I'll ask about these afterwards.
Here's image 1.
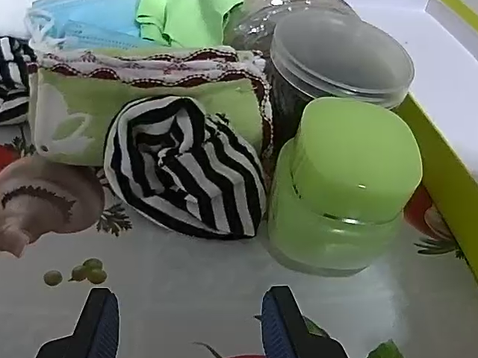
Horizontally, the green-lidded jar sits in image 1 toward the right.
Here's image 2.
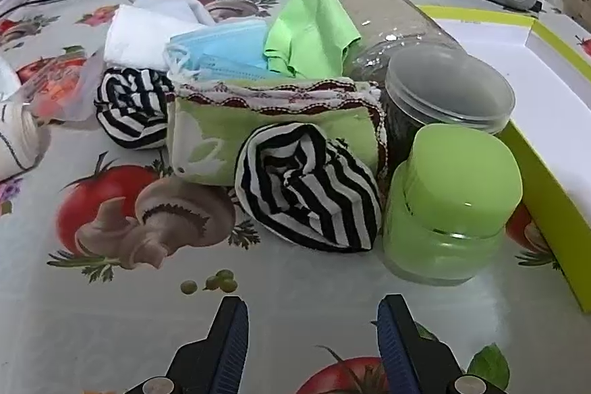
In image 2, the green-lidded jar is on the right.
